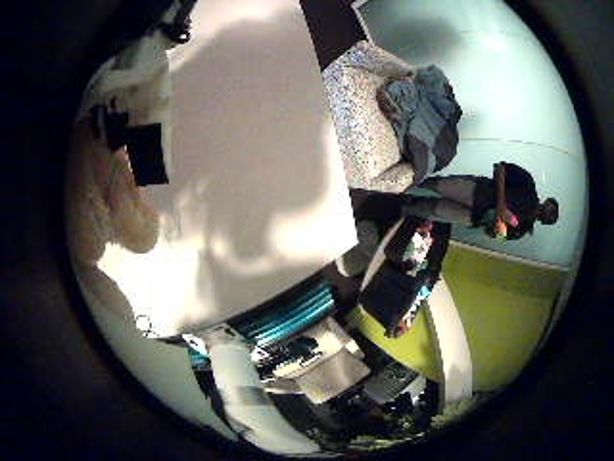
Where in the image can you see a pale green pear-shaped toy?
I'd need a view that shows the pale green pear-shaped toy, and this one doesn't.
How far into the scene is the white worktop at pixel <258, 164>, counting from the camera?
I'd say 17.2 centimeters.
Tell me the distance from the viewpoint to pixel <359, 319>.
It's 154.7 centimeters away.
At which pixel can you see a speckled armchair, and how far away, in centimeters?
<361, 116>, 70.5 centimeters
